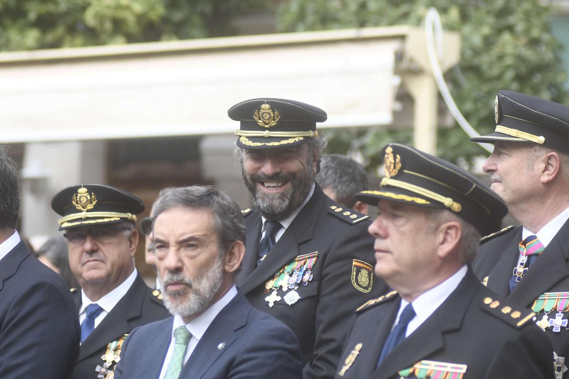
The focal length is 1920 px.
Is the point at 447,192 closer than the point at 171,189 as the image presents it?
Yes

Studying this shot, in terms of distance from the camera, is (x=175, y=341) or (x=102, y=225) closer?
(x=175, y=341)

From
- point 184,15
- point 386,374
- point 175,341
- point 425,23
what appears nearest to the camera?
point 386,374

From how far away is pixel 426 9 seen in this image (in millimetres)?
19536

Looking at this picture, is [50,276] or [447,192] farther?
[50,276]

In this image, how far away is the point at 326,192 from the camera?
33.1 feet

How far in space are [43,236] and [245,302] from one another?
1908 cm

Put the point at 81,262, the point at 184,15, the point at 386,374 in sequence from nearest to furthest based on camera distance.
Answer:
the point at 386,374 → the point at 81,262 → the point at 184,15

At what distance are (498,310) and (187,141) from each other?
20532mm

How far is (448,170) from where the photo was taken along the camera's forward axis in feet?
18.8

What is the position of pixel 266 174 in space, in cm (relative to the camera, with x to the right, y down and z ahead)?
(-7, -6, 797)

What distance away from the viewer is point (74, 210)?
926 centimetres

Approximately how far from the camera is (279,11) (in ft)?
75.4

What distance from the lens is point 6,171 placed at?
7265 mm

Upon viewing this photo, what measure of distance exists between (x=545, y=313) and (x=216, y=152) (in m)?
19.0

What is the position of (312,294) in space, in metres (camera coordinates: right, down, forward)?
(0.11, 0.41, 7.52)

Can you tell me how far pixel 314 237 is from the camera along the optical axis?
7.81 meters

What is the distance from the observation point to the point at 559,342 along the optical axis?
655cm

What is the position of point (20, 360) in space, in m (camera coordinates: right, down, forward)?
(-0.91, 0.59, 6.65)

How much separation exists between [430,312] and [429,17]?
345 inches

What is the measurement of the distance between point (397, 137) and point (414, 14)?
150cm

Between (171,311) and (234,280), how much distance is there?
0.81 m

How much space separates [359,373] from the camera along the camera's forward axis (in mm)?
5820
